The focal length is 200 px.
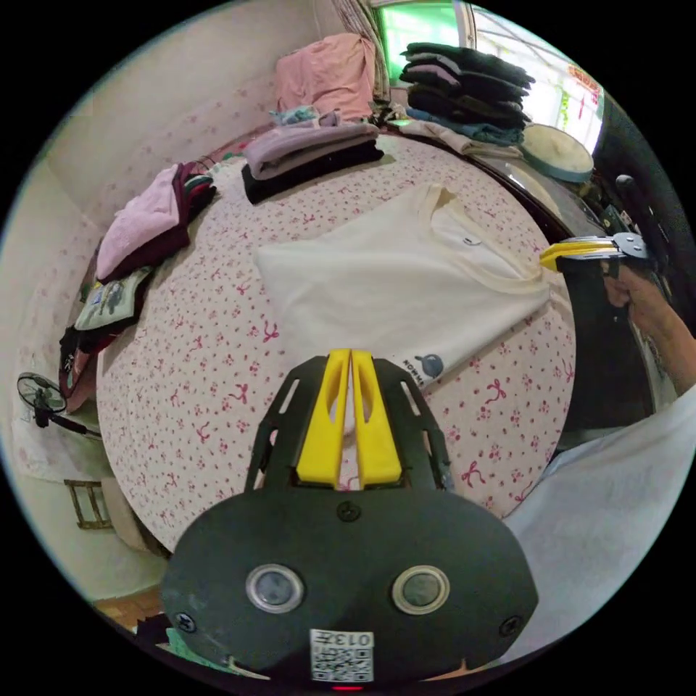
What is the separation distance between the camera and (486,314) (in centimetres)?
21.5

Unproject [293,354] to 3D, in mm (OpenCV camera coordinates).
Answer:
(-66, 3, 231)

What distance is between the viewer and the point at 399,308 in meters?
0.23

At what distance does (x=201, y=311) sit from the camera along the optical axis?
28.9cm

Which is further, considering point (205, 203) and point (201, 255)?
point (205, 203)

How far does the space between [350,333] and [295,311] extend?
74 mm

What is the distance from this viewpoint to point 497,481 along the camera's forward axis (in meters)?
0.16

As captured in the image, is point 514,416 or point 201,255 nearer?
point 514,416

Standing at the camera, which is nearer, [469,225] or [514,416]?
[514,416]

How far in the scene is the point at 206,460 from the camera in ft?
0.69

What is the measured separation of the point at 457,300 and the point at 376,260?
11.6cm

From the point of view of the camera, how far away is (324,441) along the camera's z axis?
2.77 inches

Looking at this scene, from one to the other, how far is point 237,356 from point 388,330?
0.654ft

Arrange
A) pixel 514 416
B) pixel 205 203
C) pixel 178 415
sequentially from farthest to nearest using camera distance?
1. pixel 205 203
2. pixel 178 415
3. pixel 514 416

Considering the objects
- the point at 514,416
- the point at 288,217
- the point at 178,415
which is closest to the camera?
the point at 514,416

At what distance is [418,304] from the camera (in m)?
0.23

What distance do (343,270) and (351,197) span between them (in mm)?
205

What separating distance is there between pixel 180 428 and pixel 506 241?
0.61m

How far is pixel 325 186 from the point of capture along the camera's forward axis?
35.3 cm

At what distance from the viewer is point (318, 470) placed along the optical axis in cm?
6.1

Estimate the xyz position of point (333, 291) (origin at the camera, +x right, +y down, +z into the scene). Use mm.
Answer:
(-20, -75, 246)

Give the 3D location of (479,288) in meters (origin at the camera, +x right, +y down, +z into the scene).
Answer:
(0.168, -0.083, 0.227)

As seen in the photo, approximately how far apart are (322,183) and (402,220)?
0.771ft
